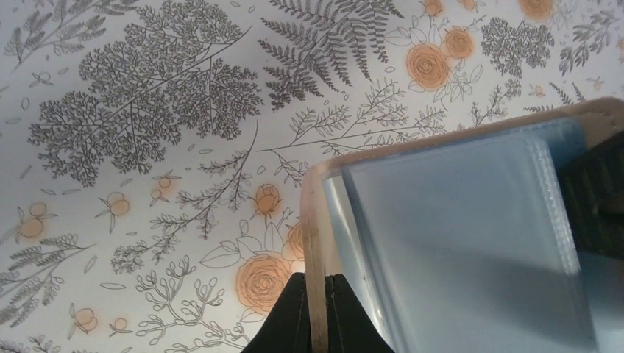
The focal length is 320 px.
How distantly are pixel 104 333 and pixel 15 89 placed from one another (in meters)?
0.16

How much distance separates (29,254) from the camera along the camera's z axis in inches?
7.24

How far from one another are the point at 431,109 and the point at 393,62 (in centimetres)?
5.0

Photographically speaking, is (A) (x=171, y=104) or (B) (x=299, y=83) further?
(B) (x=299, y=83)

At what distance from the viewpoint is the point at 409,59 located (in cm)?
26.3

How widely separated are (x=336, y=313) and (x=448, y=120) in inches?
9.31

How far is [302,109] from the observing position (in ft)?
0.77

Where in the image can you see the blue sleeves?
[456,243]

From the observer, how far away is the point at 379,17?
26.1 cm

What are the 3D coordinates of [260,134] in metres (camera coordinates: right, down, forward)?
(-0.038, -0.029, 0.225)

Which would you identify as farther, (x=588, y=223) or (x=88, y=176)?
(x=88, y=176)

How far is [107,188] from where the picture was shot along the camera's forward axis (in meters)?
0.20

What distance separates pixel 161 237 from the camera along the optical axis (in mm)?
202

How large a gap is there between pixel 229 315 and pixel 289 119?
0.457ft

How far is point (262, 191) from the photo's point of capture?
0.22m

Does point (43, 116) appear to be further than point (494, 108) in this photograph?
No

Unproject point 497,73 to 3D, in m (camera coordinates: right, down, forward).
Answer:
(0.165, -0.092, 0.283)

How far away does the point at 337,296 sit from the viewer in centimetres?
7.6
